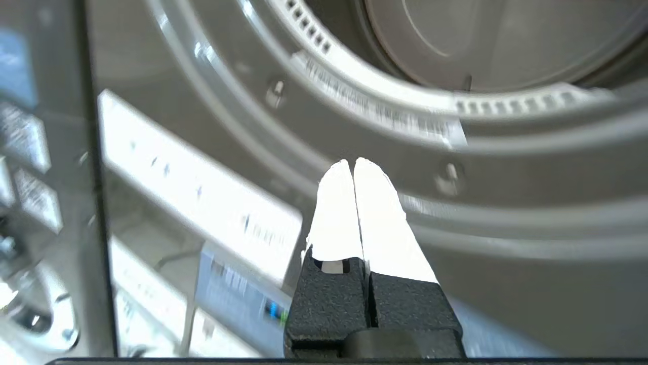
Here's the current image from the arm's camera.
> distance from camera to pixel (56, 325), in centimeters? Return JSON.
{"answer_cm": 79.3}
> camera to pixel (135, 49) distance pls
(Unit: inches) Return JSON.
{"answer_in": 12.2}
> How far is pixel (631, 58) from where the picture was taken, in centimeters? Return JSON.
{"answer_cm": 63.4}
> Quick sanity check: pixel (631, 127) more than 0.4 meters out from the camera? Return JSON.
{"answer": false}
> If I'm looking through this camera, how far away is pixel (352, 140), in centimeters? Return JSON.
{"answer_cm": 27.7}
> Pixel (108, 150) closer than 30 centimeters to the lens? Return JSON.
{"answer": false}
